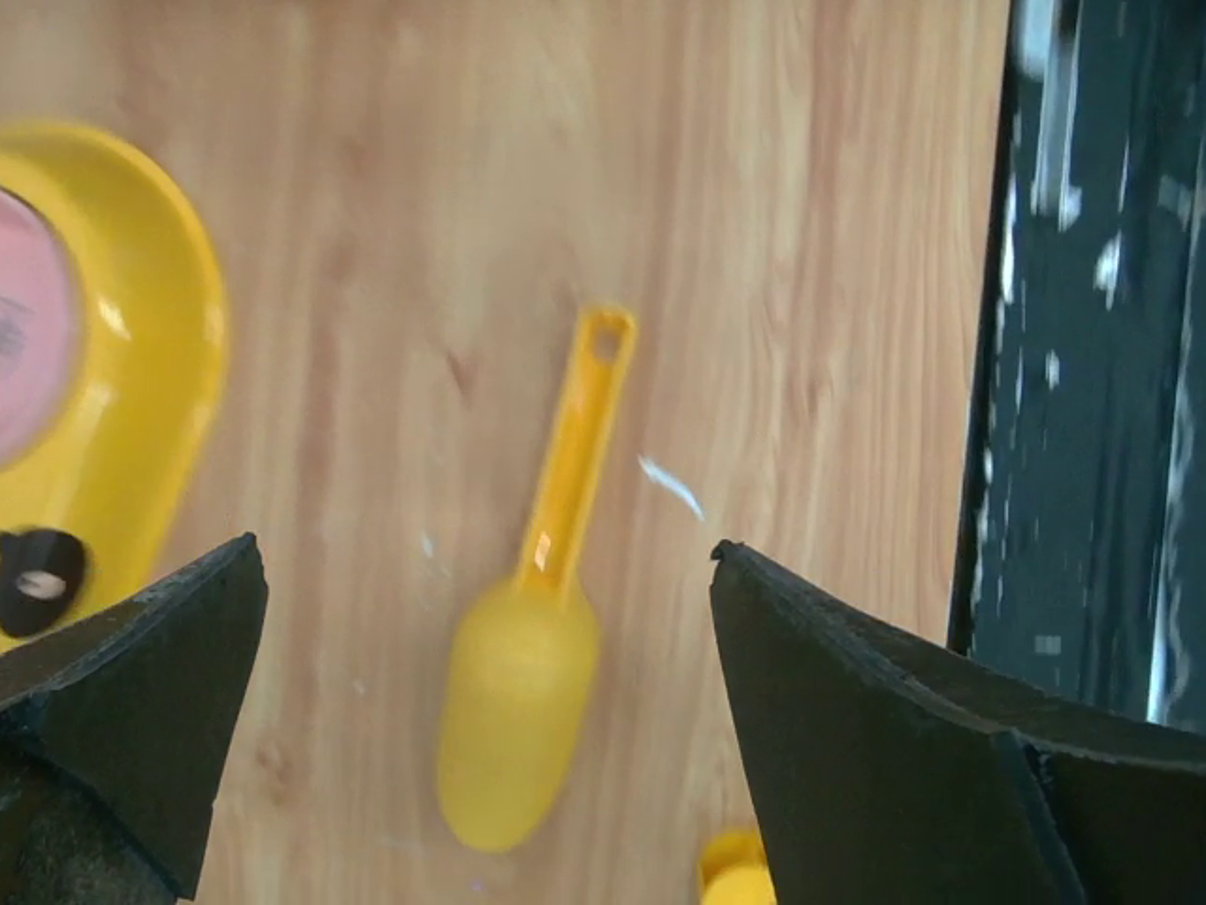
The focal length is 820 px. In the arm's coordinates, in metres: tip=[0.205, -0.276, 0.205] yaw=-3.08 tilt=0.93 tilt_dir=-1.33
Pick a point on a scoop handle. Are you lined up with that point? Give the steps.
Scoop handle: pixel (605, 330)
Where the gripper would land if lowered straight down: (590, 514)
Gap right in the picture: about 0.005 m
Gap up in the picture: about 0.072 m
Picture right, in the arm's axes = (cos(yaw), sin(yaw)) = (cos(-3.08), sin(-3.08)) = (-0.998, -0.062)
Picture up, in the arm's axes = (-sin(yaw), cos(yaw)) = (0.062, -0.998)
Move = gap right * picture right + gap up * picture up = 0.005 * (-0.998, -0.062) + 0.072 * (0.062, -0.998) = (-0.001, -0.072) m
Goal = tip + move = (0.205, -0.276) + (-0.001, -0.072) = (0.204, -0.348) m
Length of the move = sqrt((-0.001)^2 + (-0.072)^2) = 0.072 m
Lined up (within 0.02 m)? 0.072 >= 0.02, so no
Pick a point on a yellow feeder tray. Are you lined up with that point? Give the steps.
Yellow feeder tray: pixel (0, 485)
Where the gripper would land if lowered straight down: (590, 514)
Gap right in the picture: about -0.246 m
Gap up in the picture: about 0.008 m
Picture right, in the arm's axes = (cos(yaw), sin(yaw)) = (cos(-3.08), sin(-3.08)) = (-0.998, -0.062)
Picture up, in the arm's axes = (-sin(yaw), cos(yaw)) = (0.062, -0.998)
Move = gap right * picture right + gap up * picture up = -0.246 * (-0.998, -0.062) + 0.008 * (0.062, -0.998) = (0.246, 0.007) m
Goal = tip + move = (0.205, -0.276) + (0.246, 0.007) = (0.451, -0.269) m
Length of the move = sqrt(0.246^2 + 0.007^2) = 0.246 m
Lined up (within 0.02 m)? 0.246 >= 0.02, so no
